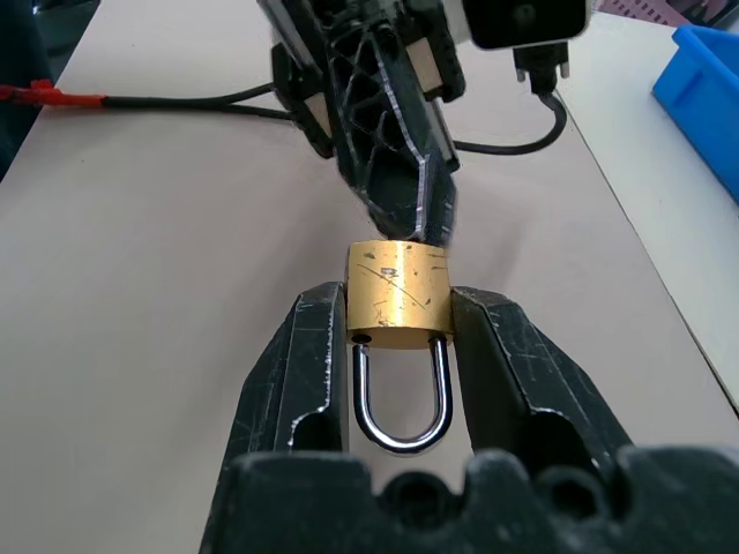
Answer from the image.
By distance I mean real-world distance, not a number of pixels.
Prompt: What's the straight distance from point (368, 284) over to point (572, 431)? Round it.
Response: 5 cm.

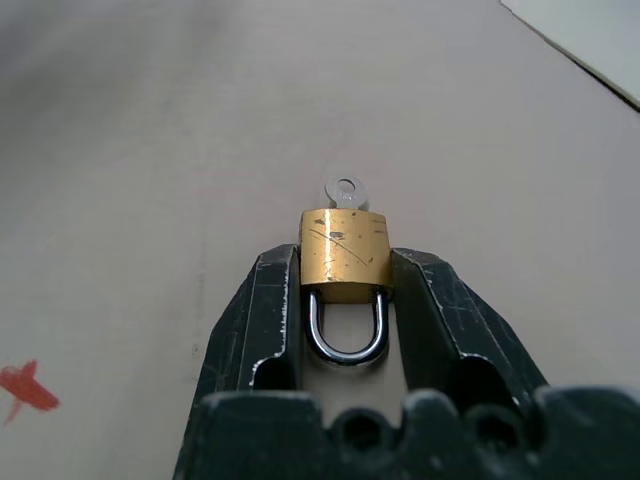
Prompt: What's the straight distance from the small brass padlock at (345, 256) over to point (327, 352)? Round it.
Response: 2 cm.

